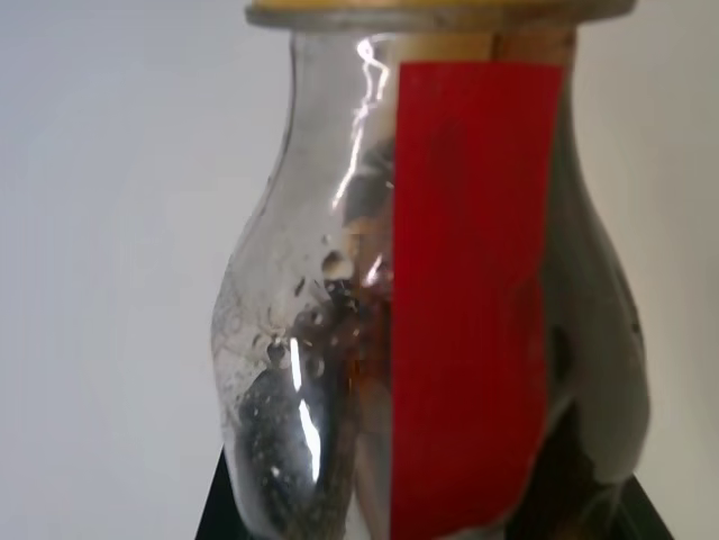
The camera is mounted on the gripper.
Question: Give me the range from the camera to the spot at x=464, y=351.
1) 72 mm
2) 271 mm
3) 139 mm
Answer: 3) 139 mm

Question: Guess how far the spot at x=563, y=458 is from the lens.
1) 19 mm
2) 41 mm
3) 9 mm
4) 87 mm
Answer: 4) 87 mm

Question: Camera-to-spot at x=437, y=453 range?
1) 108 mm
2) 359 mm
3) 197 mm
4) 60 mm
Answer: 1) 108 mm

Question: Has the spot at x=452, y=479 got more than 200 mm of space between it and the camera?
1) No
2) Yes
Answer: 1) No

Question: How far is the spot at x=465, y=453 beyond the spot at x=574, y=521 as seen from the camera?
1) 38 mm
2) 70 mm
3) 11 mm
4) 20 mm
Answer: 1) 38 mm

Question: Range to the spot at x=561, y=457?
1) 49 mm
2) 156 mm
3) 277 mm
4) 88 mm
Answer: 4) 88 mm

